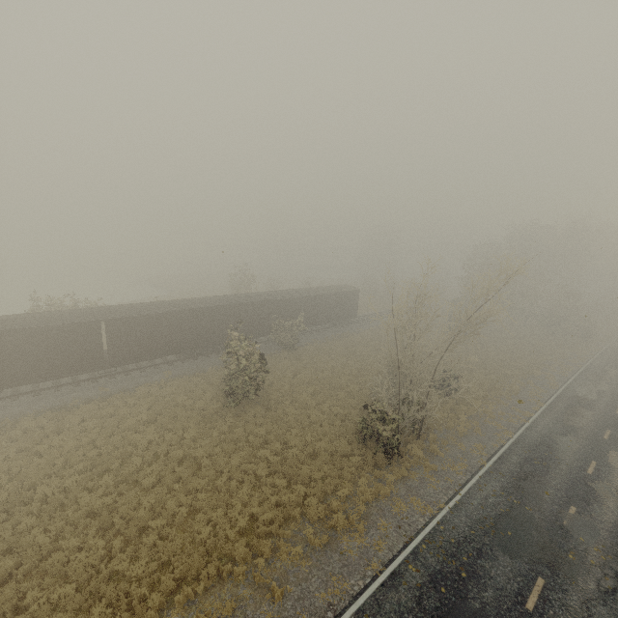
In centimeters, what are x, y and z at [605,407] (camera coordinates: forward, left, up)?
(2373, -2281, -760)

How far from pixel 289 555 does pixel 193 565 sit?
136 inches

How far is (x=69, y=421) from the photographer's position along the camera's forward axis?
18.2 metres

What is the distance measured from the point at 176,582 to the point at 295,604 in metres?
4.23

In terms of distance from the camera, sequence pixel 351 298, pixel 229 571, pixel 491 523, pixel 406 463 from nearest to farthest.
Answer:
pixel 229 571 < pixel 491 523 < pixel 406 463 < pixel 351 298

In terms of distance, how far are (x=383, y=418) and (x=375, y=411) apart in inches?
29.4

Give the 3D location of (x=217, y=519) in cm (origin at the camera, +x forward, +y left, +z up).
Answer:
(1279, 378, -873)

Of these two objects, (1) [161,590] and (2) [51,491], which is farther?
(2) [51,491]

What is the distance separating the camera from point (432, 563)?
11.6 meters

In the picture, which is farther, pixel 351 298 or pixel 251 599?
pixel 351 298

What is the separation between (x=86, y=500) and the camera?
1316 centimetres

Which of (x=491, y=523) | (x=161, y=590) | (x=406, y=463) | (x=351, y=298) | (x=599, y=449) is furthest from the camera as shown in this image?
(x=351, y=298)

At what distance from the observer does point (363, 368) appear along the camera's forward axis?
2852 centimetres

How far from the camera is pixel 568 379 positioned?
95.5 ft

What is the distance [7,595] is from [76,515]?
305 centimetres

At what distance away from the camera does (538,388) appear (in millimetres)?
26812

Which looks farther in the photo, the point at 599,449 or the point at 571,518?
the point at 599,449

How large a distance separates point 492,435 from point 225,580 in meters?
17.4
